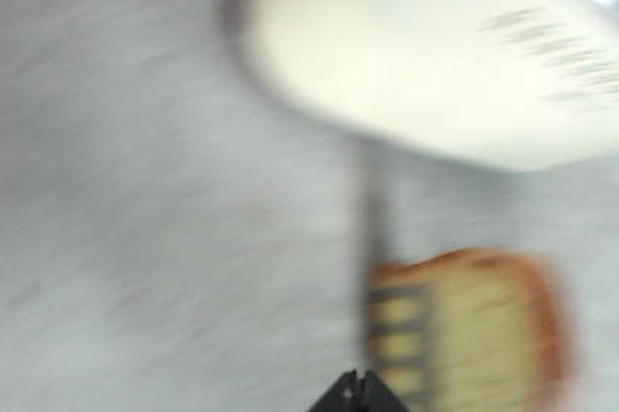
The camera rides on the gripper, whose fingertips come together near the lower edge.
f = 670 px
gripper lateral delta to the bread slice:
0.065 meters right
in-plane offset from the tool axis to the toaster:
0.042 meters right; 0.061 meters up
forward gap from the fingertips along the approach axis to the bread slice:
0.152 meters
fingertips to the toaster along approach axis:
0.158 meters
